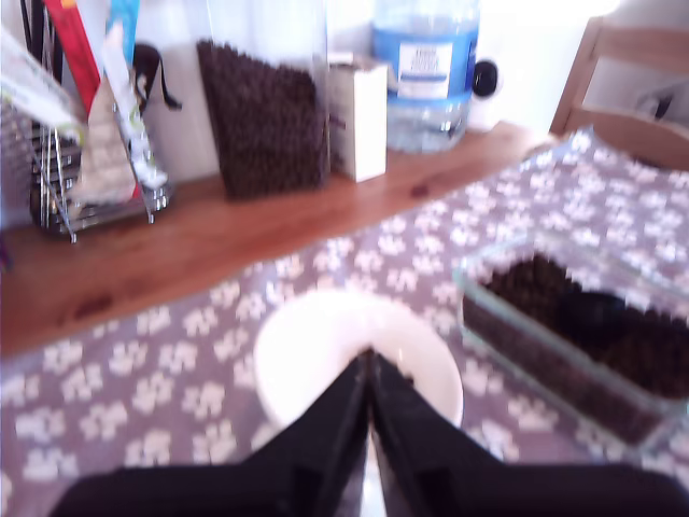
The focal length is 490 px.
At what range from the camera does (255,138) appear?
597 millimetres

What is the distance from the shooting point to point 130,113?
536mm

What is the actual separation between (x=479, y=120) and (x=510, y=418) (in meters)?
0.572

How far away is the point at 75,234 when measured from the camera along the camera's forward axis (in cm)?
53.3

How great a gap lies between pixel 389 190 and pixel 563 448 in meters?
0.369

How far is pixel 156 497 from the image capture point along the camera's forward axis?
0.178 feet

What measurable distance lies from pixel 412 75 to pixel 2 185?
0.530 metres

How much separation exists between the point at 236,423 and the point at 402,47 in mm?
548

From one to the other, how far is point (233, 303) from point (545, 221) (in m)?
0.339

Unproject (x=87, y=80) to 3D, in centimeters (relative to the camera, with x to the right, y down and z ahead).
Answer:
(-26.5, -18.4, 49.0)

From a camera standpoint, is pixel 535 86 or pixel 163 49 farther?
pixel 535 86

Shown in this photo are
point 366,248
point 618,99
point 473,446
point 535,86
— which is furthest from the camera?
point 618,99

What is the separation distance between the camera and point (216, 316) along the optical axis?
41.7 centimetres

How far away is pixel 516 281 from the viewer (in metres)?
0.384

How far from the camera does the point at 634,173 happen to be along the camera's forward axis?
0.608 meters

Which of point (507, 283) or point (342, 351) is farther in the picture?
point (507, 283)

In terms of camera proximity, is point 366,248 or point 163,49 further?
point 163,49

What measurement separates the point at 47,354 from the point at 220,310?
5.27 inches

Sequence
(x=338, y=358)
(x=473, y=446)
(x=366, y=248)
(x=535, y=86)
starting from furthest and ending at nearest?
(x=535, y=86), (x=366, y=248), (x=338, y=358), (x=473, y=446)

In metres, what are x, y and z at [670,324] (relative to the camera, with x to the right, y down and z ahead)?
(0.219, 0.042, 0.337)

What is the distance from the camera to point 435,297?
430 millimetres

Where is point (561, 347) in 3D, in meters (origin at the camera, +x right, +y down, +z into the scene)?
(0.142, 0.056, 0.331)

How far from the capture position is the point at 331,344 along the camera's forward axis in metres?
0.322
